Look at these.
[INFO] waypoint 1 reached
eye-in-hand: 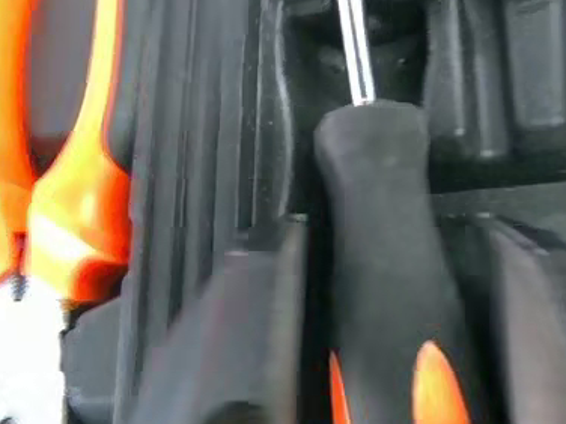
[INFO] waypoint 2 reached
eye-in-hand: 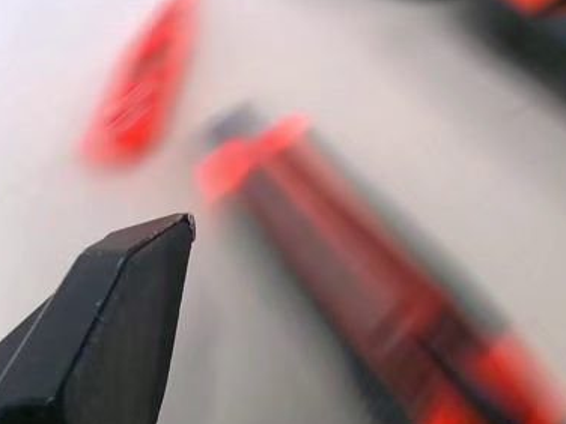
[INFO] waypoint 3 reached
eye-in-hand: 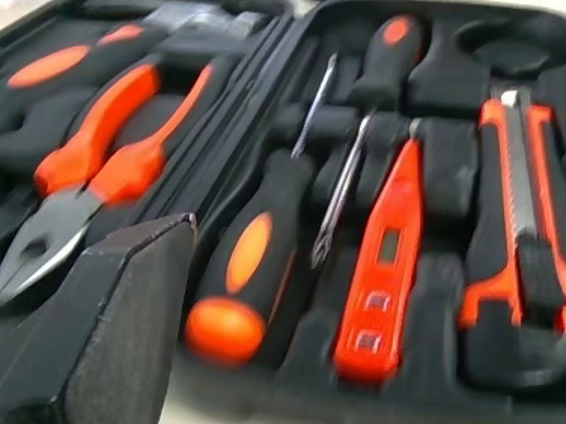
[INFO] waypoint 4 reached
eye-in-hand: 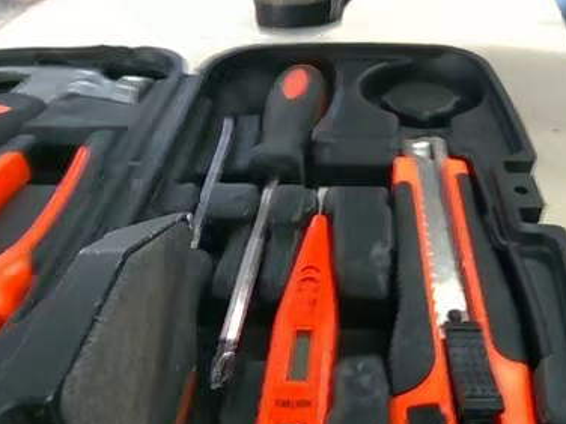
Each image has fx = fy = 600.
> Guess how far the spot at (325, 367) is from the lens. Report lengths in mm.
161
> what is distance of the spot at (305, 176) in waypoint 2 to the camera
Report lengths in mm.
154
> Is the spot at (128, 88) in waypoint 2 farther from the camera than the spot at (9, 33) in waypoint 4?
no
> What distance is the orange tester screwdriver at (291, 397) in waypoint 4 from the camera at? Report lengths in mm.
154
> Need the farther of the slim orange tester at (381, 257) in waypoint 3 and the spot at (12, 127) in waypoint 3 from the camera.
spot at (12, 127) in waypoint 3
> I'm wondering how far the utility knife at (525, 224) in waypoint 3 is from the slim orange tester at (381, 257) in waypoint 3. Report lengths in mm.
50
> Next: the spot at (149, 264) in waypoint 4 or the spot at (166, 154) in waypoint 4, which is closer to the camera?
spot at (149, 264) in waypoint 4
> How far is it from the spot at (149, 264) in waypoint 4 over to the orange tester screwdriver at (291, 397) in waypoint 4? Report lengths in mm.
84
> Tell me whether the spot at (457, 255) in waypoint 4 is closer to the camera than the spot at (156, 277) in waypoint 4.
no
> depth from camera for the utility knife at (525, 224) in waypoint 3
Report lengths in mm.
190
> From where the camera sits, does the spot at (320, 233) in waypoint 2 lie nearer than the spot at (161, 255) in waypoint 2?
no
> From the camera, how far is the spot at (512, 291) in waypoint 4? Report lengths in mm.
176
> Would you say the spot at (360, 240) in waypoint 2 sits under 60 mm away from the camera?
no
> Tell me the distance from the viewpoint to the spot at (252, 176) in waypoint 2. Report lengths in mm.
157
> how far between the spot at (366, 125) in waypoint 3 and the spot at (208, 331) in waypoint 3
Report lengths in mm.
115
